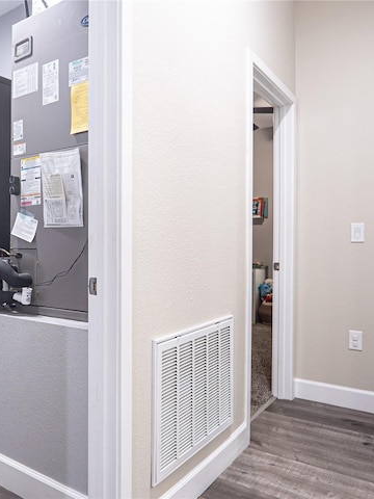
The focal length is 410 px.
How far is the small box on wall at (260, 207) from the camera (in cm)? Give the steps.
Edge pixels: (260, 197), (260, 218)
Actual span ≈ 29.7 cm
Span in the image = 218 − 197 = 21 px
Depth = focal length × actual span ÷ span in the image = 410 × 29.7 ÷ 21 = 579.9 cm
